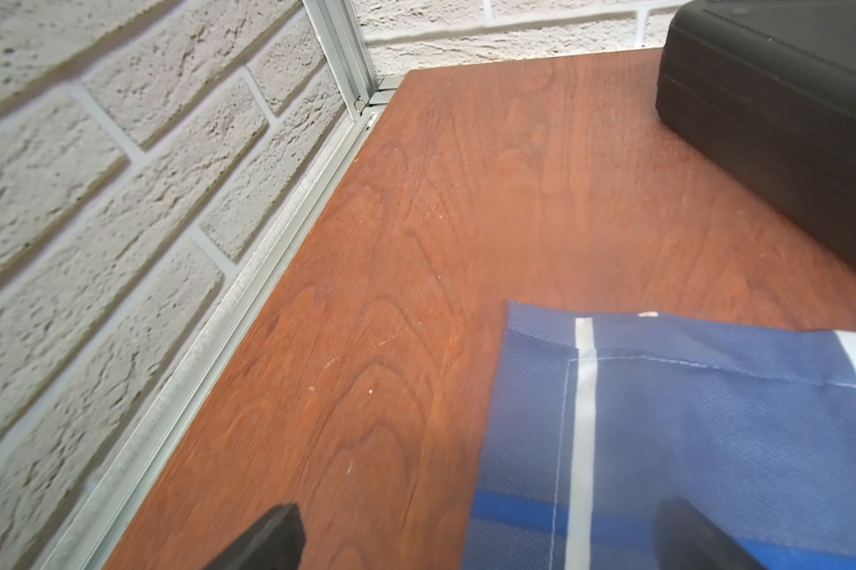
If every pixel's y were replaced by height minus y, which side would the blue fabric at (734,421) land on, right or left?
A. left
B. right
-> B
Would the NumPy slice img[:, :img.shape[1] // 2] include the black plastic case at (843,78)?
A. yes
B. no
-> B
